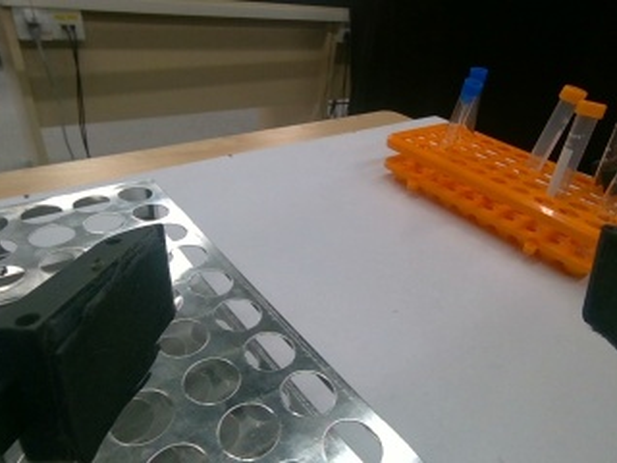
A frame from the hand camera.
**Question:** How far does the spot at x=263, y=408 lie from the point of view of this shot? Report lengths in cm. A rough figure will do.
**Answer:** Depth: 14 centimeters.

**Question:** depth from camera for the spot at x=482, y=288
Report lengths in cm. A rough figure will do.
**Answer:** 32 centimeters or so.

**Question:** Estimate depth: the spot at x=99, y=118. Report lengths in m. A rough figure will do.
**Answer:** 1.49 meters, roughly.

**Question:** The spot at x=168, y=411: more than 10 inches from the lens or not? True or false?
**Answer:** false

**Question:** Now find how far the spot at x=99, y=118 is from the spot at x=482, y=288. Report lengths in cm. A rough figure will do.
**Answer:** That's roughly 151 centimeters.

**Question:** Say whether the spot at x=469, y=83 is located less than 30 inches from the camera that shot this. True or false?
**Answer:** true

